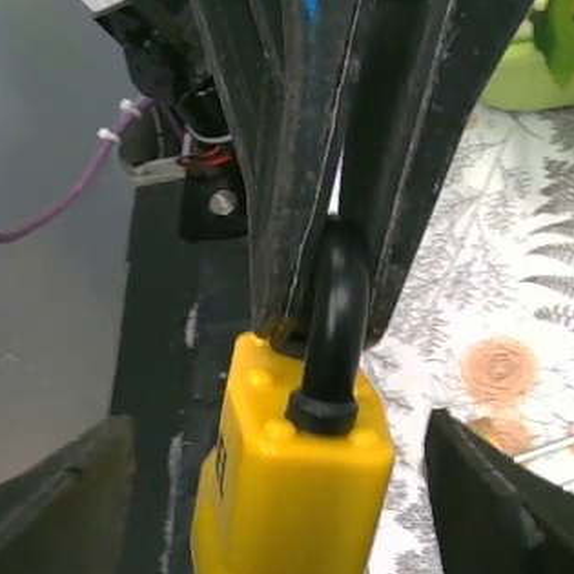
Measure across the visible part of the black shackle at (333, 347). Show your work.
Actual size ≈ 2.9 cm
Opposite edges: (317, 434), (355, 238)
Size in pixels = sqrt((355 - 317)^2 + (434 - 238)^2) = 200 px
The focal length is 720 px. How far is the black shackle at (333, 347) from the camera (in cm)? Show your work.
Distance from the camera = focal length * actual size / size in pixels = 720 * 2.9 / 200 = 10.4 cm
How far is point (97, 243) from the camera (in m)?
0.528
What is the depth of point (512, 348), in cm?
39.0
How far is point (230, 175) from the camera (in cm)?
49.7
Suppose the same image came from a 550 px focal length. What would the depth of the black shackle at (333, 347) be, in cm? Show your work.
Distance from the camera = focal length * actual size / size in pixels = 550 * 2.9 / 200 = 8.0 cm
